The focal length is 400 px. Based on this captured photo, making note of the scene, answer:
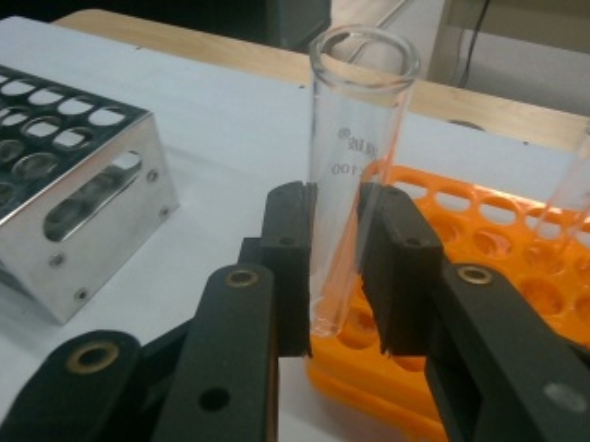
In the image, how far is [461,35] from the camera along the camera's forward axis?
52.63 inches

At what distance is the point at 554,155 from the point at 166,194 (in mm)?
291

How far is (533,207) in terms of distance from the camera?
20.0 cm

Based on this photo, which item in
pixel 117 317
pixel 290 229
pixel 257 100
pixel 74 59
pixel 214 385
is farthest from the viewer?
pixel 74 59

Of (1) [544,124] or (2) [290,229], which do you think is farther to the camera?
(1) [544,124]

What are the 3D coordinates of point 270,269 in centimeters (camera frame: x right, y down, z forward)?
(-0.5, 1.0, 7.8)

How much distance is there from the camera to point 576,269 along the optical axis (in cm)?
17.5

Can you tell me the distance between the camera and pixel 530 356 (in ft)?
0.17

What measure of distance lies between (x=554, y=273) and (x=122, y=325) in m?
0.21

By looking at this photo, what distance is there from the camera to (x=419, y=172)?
21.9 cm

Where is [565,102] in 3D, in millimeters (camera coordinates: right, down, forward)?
(1082, -477, 1566)

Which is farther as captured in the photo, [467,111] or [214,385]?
[467,111]

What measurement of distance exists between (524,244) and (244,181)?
7.23 inches

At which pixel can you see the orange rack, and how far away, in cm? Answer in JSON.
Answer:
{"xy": [506, 240], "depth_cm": 18.7}

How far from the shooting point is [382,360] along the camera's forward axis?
0.490 feet

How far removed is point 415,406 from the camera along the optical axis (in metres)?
0.14

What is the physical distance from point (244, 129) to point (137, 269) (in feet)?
0.49

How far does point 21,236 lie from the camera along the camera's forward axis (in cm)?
17.6

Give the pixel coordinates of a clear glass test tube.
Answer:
[349,185]
